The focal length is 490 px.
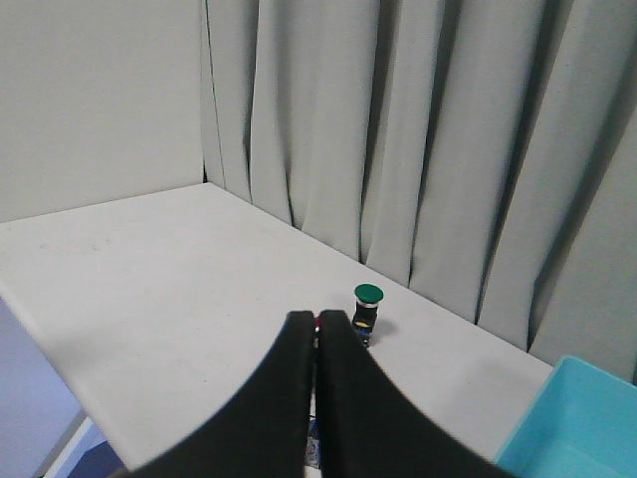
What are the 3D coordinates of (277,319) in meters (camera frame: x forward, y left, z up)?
(0.699, 0.054, -0.131)

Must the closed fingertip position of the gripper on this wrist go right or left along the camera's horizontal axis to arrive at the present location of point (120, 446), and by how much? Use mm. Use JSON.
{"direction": "left", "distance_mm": 196}

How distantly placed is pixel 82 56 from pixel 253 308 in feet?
1.738

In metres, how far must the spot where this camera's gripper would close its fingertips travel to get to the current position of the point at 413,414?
0.046

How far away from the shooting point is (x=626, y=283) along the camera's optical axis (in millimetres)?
549

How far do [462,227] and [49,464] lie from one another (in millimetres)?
988

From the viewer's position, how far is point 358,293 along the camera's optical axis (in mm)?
643

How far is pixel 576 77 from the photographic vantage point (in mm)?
528

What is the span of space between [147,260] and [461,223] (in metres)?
0.496

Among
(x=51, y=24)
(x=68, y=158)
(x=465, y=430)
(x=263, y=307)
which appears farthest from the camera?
(x=68, y=158)

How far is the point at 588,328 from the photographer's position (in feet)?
1.959

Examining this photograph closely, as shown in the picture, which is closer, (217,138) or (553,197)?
(553,197)

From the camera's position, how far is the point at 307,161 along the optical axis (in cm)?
89.7

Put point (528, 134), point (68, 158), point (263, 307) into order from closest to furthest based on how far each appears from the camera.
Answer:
point (528, 134)
point (263, 307)
point (68, 158)

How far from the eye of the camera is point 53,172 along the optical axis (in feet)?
2.901

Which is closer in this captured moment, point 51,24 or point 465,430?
point 465,430

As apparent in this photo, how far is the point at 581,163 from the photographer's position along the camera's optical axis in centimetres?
56.5

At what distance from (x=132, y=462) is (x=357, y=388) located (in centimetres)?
48.3

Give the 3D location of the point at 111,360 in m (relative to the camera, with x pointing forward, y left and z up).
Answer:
(0.594, 0.244, -0.161)

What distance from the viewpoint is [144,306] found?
27.45 inches

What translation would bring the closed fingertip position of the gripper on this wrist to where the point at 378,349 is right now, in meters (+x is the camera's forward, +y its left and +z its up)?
(0.542, -0.082, -0.131)

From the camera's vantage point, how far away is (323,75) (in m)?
0.785

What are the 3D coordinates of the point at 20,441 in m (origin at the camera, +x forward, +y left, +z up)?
(0.987, 0.590, -0.428)

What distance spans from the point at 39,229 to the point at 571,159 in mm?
826

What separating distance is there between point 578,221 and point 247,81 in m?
0.630

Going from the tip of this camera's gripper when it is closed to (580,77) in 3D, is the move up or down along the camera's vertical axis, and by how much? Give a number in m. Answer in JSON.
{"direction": "up", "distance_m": 0.192}

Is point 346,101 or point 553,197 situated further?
point 346,101
